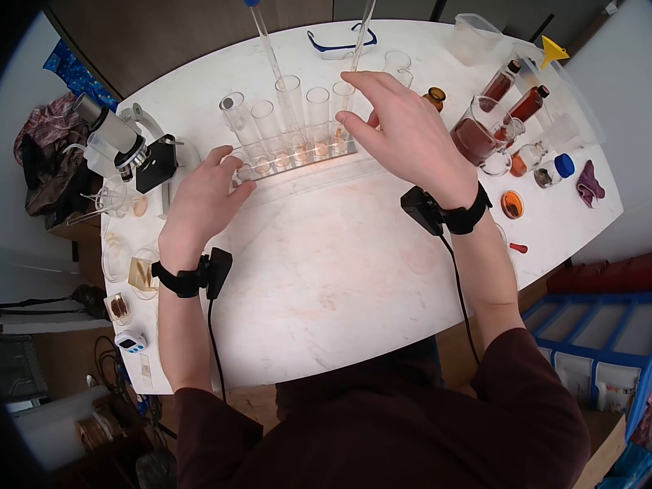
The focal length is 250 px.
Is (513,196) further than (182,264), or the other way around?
(513,196)

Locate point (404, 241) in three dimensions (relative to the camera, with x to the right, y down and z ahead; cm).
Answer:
(13.0, -0.5, 40.3)

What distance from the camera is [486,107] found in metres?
0.430

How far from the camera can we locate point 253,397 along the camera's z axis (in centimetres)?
109.1

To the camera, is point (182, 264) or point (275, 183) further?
point (275, 183)

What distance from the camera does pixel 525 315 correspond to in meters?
1.069

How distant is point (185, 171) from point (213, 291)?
0.251 metres

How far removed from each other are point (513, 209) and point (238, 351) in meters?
0.584

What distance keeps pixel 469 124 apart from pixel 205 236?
44.3 cm

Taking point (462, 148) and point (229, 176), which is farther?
point (462, 148)

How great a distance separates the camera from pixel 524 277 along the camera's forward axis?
38.6cm

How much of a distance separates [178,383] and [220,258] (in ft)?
0.681

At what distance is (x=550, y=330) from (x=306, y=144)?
126.4 centimetres

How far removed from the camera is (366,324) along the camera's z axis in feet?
1.259

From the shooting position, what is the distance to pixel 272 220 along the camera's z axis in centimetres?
40.7

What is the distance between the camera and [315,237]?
0.404 m

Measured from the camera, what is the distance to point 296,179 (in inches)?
16.60

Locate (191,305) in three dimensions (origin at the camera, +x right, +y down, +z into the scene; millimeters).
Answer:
(-184, 83, 298)

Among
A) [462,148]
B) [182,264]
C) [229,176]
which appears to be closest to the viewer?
[182,264]

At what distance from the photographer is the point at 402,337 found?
37.8cm

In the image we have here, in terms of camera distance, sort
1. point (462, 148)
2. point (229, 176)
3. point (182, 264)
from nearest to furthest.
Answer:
point (182, 264) → point (229, 176) → point (462, 148)

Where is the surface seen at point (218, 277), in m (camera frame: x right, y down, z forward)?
(-0.148, 0.046, 0.321)

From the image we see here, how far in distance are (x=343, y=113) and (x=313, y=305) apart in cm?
28.1
